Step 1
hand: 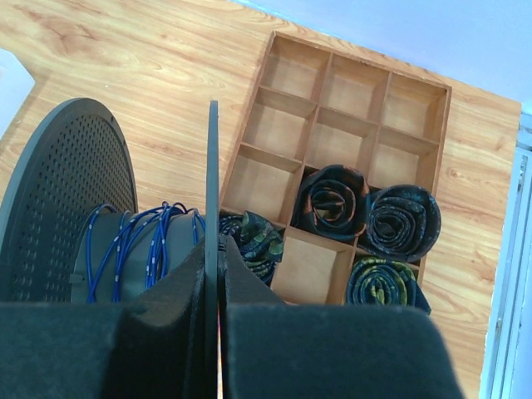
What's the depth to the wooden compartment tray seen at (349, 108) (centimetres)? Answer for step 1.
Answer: 52.9 cm
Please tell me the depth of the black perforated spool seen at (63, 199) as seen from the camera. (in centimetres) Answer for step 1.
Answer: 13.3 cm
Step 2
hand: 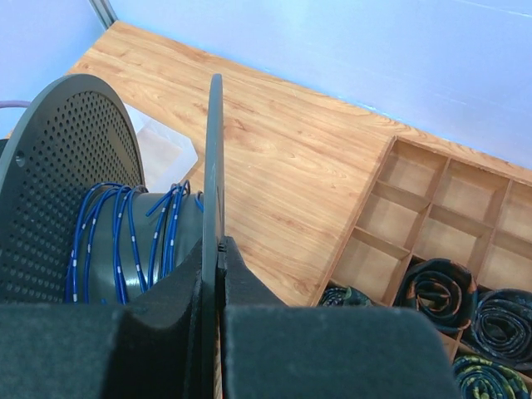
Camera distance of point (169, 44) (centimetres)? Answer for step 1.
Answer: 51.1 cm
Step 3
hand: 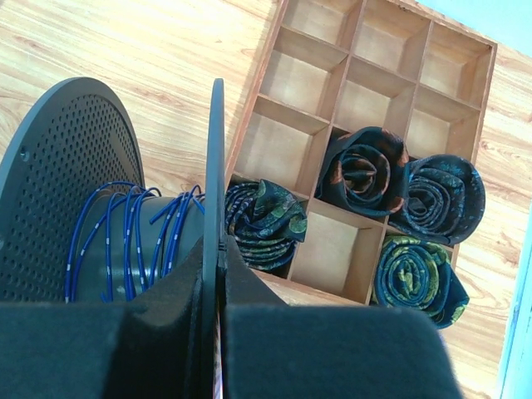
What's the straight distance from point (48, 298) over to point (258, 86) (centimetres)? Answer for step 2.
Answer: 65.0 cm
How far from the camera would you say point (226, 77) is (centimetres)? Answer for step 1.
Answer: 51.4 cm
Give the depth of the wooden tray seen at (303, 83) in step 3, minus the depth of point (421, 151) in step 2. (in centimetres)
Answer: -15.9 cm
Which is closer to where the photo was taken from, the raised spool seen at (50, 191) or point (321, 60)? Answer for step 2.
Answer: the raised spool seen at (50, 191)
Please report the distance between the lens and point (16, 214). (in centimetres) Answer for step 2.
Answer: 10.6 cm
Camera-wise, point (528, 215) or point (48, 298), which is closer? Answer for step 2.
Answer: point (48, 298)
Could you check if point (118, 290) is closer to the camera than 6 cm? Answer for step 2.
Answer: no
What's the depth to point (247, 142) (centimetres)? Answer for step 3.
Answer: 39.8 cm
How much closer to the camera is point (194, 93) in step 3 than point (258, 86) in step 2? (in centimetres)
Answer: 32.2 cm
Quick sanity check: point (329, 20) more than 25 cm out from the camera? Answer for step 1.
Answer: yes
